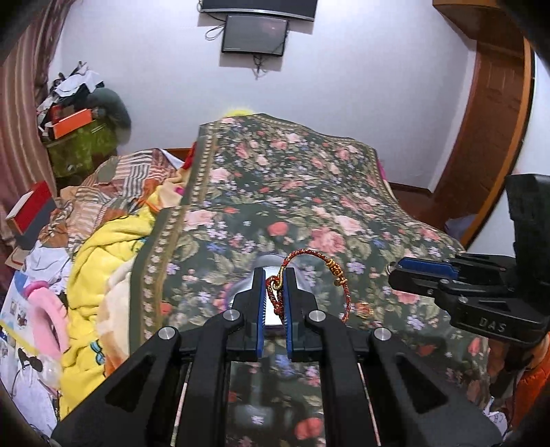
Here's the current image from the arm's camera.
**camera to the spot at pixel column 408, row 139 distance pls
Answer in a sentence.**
From the viewpoint of this photo, the spot at pixel column 408, row 139 is 61.0 inches away.

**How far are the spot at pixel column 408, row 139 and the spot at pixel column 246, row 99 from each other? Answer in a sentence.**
Going straight from the spot at pixel column 408, row 139 to the spot at pixel column 246, row 99 covers 56.5 inches.

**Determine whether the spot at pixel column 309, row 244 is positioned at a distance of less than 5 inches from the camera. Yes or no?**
no

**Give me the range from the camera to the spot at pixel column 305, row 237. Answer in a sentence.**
Measured from the camera, the spot at pixel column 305, row 237 is 12.1 inches away.

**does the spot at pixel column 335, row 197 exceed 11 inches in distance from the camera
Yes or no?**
yes

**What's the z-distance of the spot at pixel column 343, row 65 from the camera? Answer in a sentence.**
The distance between the lens and the spot at pixel column 343, row 65 is 44.7 inches.

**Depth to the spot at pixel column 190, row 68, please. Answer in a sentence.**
The spot at pixel column 190, row 68 has a depth from the camera of 41.1 inches.

